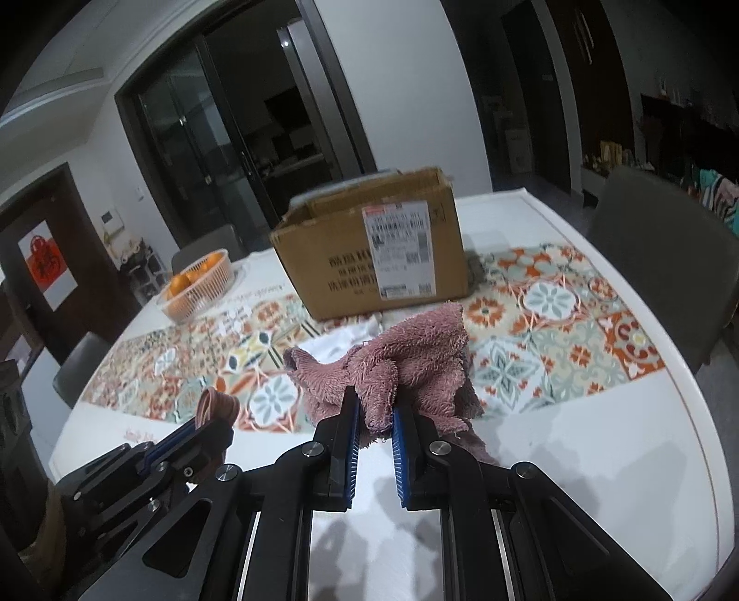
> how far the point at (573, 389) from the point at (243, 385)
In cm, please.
40.7 cm.
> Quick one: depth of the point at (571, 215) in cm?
184.5 cm.
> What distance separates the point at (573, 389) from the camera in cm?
21.9 cm.
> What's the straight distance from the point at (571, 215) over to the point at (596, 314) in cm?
226.1 cm.
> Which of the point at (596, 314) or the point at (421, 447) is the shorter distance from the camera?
The point at (421, 447).
